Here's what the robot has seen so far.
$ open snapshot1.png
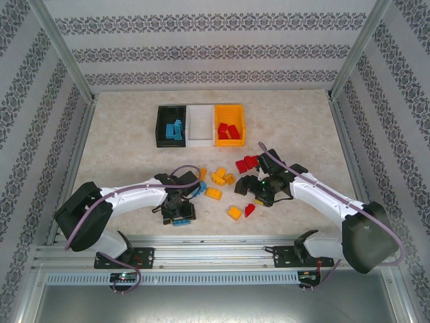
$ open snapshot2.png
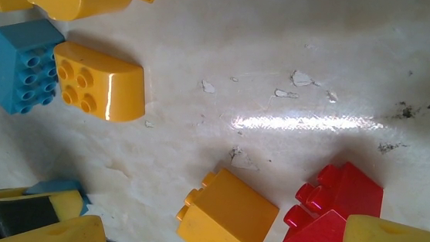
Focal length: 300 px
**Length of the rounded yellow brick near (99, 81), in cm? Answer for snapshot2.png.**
5 centimetres.

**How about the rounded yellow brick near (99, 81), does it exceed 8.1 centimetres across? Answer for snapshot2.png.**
Nope.

